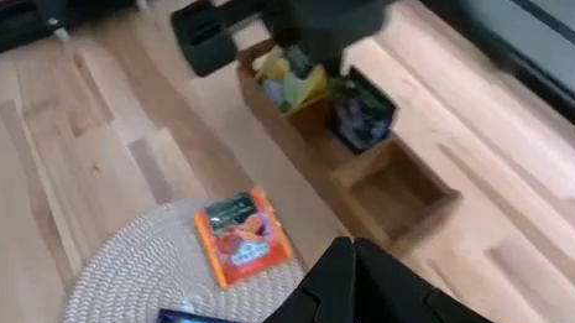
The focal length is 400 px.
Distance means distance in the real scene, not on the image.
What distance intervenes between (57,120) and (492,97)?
1.575 ft

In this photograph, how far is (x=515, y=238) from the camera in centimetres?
34.3

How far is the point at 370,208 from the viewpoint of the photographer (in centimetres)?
36.4

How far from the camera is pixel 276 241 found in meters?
0.346

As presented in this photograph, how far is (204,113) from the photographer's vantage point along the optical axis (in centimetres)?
45.0

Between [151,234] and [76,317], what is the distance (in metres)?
0.086

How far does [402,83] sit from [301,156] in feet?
0.550

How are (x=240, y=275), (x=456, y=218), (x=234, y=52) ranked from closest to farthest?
(x=234, y=52), (x=240, y=275), (x=456, y=218)

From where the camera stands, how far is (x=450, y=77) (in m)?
0.456

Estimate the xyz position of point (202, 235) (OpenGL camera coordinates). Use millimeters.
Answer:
(-74, -65, -356)

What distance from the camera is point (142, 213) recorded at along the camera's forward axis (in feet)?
1.267

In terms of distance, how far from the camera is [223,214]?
36.4 centimetres

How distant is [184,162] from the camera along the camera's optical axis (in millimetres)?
415

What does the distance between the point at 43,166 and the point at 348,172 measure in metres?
0.310

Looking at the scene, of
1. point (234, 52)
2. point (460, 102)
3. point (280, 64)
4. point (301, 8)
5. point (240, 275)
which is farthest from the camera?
point (460, 102)

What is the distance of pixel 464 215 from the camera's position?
359 mm

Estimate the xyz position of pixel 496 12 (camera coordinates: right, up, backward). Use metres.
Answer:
(0.982, 0.697, -1.843)

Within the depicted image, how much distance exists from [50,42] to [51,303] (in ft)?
1.117

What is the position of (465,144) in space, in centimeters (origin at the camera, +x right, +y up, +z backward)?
(18.4, 1.8, -40.3)

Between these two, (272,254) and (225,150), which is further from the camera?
(225,150)

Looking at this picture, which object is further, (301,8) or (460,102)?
(460,102)

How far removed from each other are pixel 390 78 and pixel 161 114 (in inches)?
10.22
